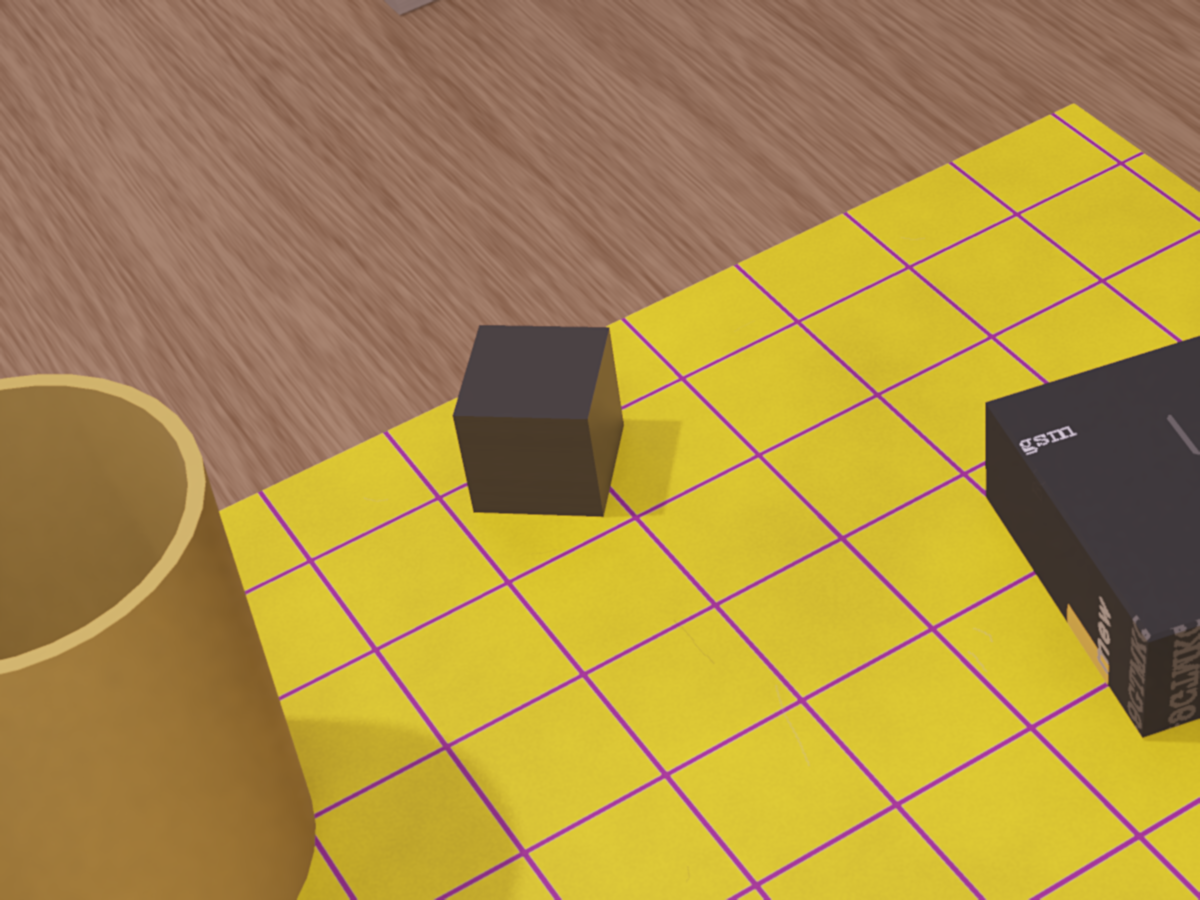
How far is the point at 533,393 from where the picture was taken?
0.516m

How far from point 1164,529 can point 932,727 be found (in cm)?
6.0

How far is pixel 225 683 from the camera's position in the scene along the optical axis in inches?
16.49

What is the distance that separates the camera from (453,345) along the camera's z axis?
1.660m

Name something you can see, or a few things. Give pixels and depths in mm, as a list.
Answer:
- cube [539,420]: 510 mm

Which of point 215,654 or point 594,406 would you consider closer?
point 215,654

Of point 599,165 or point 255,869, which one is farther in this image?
point 599,165

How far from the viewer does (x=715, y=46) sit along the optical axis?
1.888m

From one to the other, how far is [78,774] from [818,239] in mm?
260

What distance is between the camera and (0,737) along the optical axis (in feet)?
1.283

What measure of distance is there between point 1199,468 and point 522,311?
1.219 meters

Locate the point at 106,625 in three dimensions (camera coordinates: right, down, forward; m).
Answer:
(-0.080, 0.029, 0.386)

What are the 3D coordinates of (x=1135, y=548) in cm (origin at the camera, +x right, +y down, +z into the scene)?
(10.4, 1.9, 46.3)

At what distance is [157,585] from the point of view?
0.392 m

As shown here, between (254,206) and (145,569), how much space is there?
1.368m

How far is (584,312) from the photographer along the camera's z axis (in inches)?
65.71

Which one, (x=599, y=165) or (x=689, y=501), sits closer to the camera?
(x=689, y=501)

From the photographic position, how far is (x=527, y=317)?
5.487 feet
